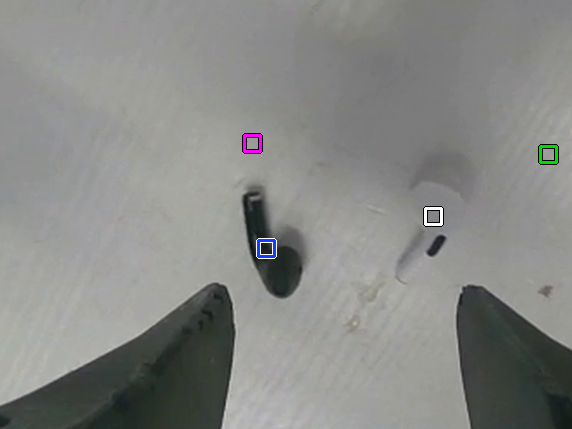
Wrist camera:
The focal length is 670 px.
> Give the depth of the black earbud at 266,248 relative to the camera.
Around 8.1 inches
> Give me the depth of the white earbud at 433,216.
Around 7.7 inches
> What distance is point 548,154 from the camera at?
Around 7.2 inches
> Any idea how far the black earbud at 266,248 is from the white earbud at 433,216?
Around 2.0 inches
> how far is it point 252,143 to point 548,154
Around 3.3 inches
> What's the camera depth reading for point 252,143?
Around 7.8 inches
